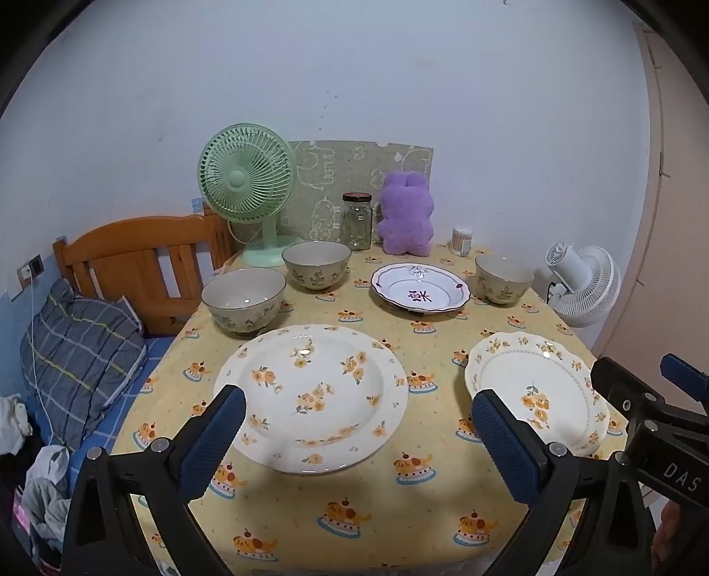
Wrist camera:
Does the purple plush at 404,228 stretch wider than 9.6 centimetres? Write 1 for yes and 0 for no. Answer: 1
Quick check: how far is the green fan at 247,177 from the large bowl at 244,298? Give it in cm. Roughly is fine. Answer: 24 centimetres
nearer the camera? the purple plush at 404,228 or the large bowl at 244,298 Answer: the large bowl
